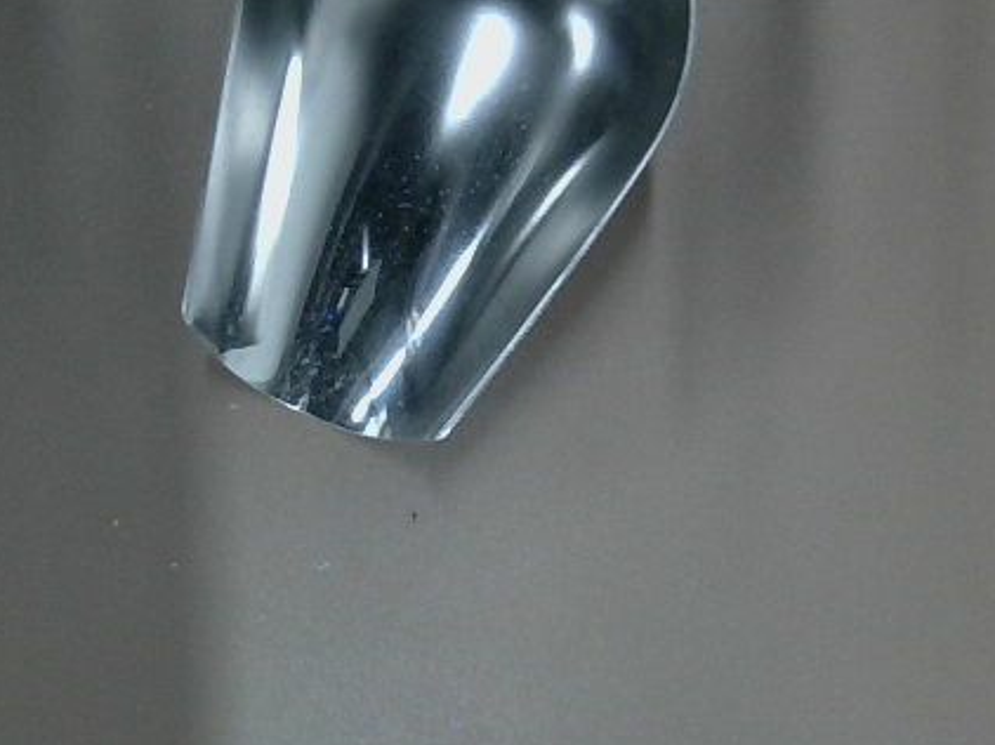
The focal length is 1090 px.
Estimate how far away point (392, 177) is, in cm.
25.3
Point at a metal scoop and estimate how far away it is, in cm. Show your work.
Pixel: (463, 50)
Opposite edges: (222, 98), (634, 176)
Apparent size = sqrt((634 - 222)**2 + (176 - 98)**2) = 419 px
Physical size ~ 9.6 cm
Distance from the camera = focal length * physical size / apparent size = 1090 * 9.6 / 419 = 25.0 cm
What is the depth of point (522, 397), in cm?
28.5
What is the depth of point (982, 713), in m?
0.300
